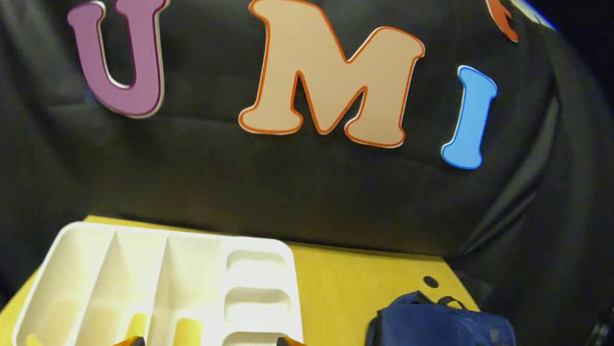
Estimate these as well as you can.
(1) Report the depth value at the surface at x=46, y=153.
Solution: 43.8 cm
(2) closer to camera: the surface at x=121, y=63 or the surface at x=441, y=213?
Solution: the surface at x=121, y=63
(3) Okay, the surface at x=354, y=338 versus the surface at x=156, y=220: which one's closer to the camera?
Solution: the surface at x=354, y=338
